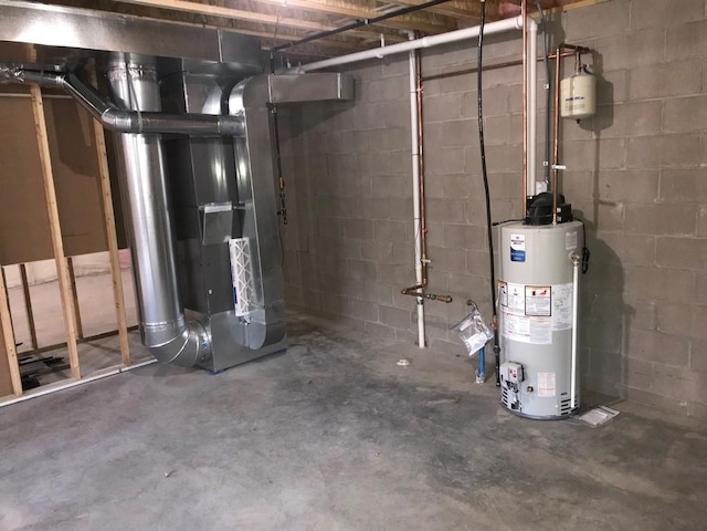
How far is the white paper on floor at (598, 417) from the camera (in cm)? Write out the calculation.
Opposite edges: (577, 418), (619, 411)
Actual span ≈ 22.3 cm
Span in the image = √((619 - 577)² + (418 - 411)²) = 43 px
Focal length ≈ 550 px
Distance from the camera = focal length · actual span / span in the image = 550 · 22.3 / 43 = 285.2 cm
